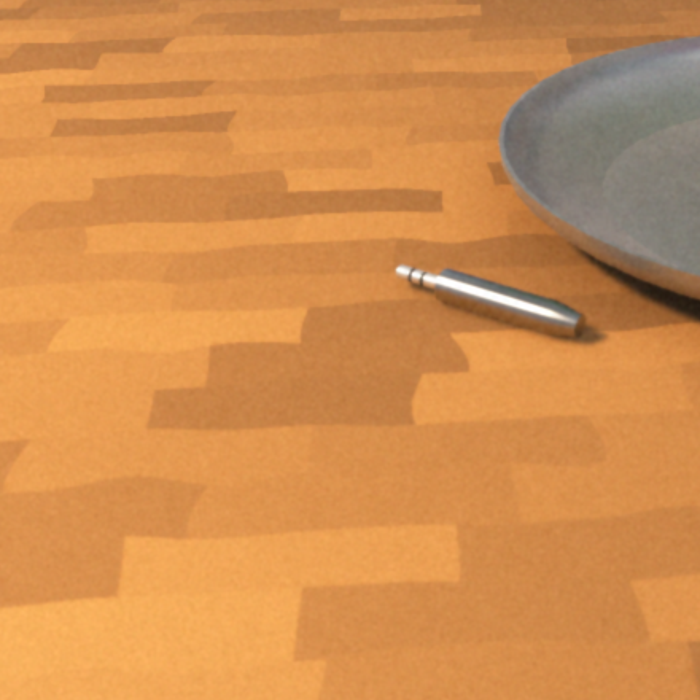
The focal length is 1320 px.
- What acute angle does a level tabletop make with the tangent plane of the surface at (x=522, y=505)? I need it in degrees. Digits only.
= 0
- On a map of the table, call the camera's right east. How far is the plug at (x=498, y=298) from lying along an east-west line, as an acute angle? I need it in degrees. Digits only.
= 39
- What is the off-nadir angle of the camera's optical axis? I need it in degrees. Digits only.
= 60
